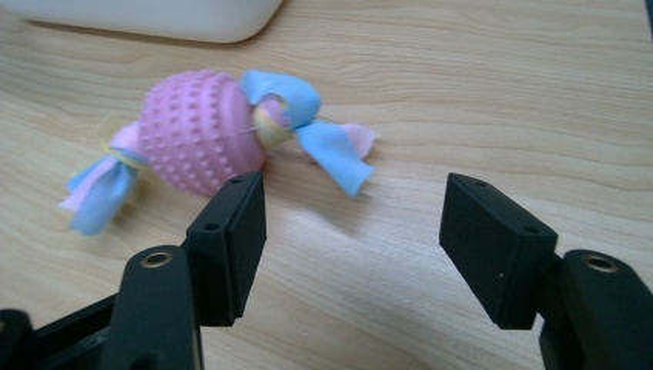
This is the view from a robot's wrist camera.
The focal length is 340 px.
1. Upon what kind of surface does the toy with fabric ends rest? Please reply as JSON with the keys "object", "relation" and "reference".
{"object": "toy with fabric ends", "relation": "on", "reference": "light wood-grain surface"}
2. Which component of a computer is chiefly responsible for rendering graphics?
The graphics processing unit (GPU)
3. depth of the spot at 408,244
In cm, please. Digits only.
14.9
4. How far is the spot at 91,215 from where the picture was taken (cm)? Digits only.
14.9
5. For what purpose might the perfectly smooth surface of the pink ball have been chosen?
The surface of the pink ball is not smooth, as it is covered in raised bumps.
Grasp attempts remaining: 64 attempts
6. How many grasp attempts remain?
There are 64 attempts remaining.
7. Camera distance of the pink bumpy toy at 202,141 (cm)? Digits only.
13.2
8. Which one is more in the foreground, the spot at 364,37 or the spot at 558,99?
spot at 558,99
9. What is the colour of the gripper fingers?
Black
